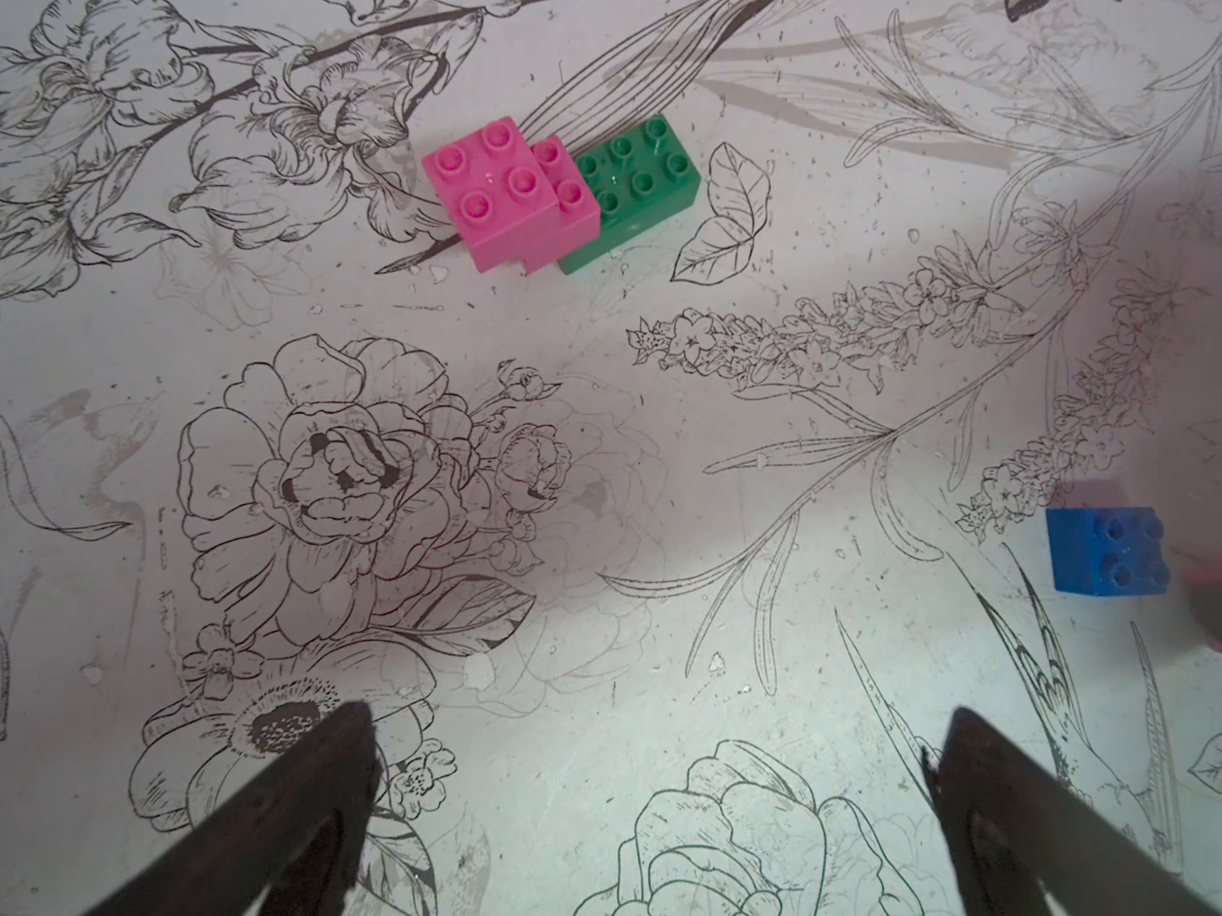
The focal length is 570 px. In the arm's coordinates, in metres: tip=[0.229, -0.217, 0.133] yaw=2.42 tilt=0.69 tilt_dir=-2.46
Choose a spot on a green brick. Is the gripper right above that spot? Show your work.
Green brick: at (642, 175)
Where the gripper would land: (615, 632)
Offset right in the picture ≈ 0.006 m
Offset up in the picture ≈ 0.161 m
Picture right, in the arm's axes = (cos(yaw), sin(yaw)) = (cos(2.42), sin(2.42)) = (-0.751, 0.661)
Picture up, in the arm's axes = (-sin(yaw), cos(yaw)) = (-0.661, -0.751)
Move = offset right × picture right + offset up × picture up = 0.006 × (-0.751, 0.661) + 0.161 × (-0.661, -0.751) = (-0.111, -0.117) m
Goal = tip + move = (0.229, -0.217) + (-0.111, -0.117) = (0.118, -0.334) m
Length of the move = √((-0.111)² + (-0.117)²) = 0.161 m
Lined up (within 0.02 m)? 0.161 ≥ 0.02, so no
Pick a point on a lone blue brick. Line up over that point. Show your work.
Lone blue brick: at (1104, 549)
Where the gripper would land: (615, 632)
Offset right in the picture ≈ 0.188 m
Offset up in the picture ≈ 0.028 m
Picture right, in the arm's axes = (cos(yaw), sin(yaw)) = (cos(2.42), sin(2.42)) = (-0.751, 0.661)
Picture up, in the arm's axes = (-sin(yaw), cos(yaw)) = (-0.661, -0.751)
Move = offset right × picture right + offset up × picture up = 0.188 × (-0.751, 0.661) + 0.028 × (-0.661, -0.751) = (-0.160, 0.103) m
Goal = tip + move = (0.229, -0.217) + (-0.160, 0.103) = (0.069, -0.114) m
Length of the move = √((-0.160)² + 0.103²) = 0.190 m
Lined up before moving (within 0.02 m)? 0.190 ≥ 0.02, so no
